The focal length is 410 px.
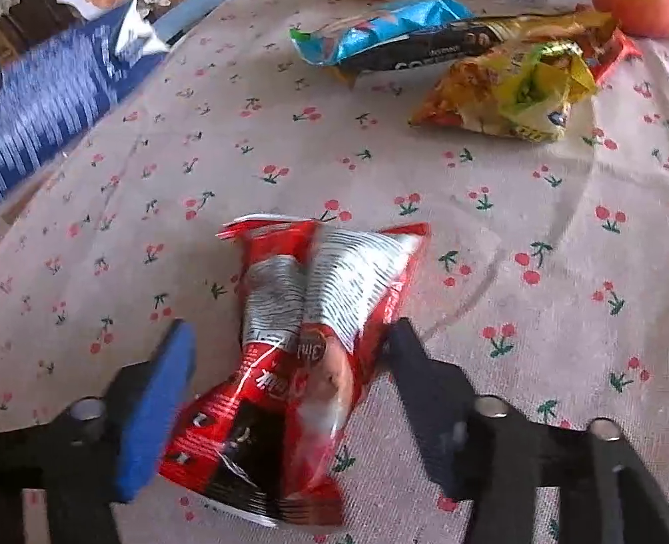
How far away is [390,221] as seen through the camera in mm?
157

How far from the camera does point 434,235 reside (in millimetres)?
149

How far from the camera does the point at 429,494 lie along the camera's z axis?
103 mm

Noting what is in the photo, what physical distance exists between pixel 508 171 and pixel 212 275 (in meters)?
0.130

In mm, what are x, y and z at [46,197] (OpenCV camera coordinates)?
(-205, -48, 237)

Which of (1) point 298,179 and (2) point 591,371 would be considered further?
(1) point 298,179

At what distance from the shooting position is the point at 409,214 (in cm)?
15.7

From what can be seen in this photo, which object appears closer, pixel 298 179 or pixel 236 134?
pixel 298 179

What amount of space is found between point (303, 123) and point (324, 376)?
14.6 cm

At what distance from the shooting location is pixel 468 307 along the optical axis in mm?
131

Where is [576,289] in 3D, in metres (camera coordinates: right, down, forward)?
(0.083, 0.008, 0.123)

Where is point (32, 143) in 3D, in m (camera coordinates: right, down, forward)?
(-0.079, -0.032, 0.082)

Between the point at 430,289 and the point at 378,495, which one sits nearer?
the point at 378,495

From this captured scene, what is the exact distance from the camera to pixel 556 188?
14.6cm

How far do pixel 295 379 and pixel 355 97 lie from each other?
158 mm

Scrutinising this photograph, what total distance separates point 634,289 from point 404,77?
0.161 m

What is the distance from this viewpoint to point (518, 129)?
0.487ft

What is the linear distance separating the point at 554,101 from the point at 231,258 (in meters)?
0.141

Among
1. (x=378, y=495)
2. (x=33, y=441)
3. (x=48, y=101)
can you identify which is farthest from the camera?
(x=378, y=495)

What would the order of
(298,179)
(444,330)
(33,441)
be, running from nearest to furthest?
1. (33,441)
2. (444,330)
3. (298,179)

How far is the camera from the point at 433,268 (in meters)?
0.142

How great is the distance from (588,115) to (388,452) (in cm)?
17.2

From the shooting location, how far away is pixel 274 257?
13.3 cm
